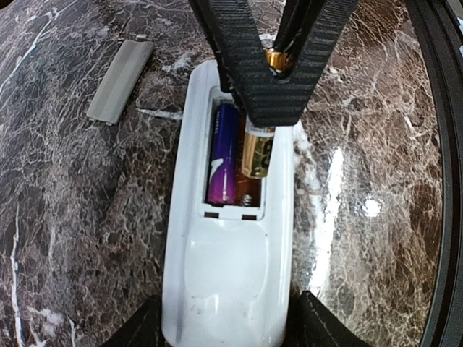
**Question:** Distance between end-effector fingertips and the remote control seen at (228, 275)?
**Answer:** 0.9 in

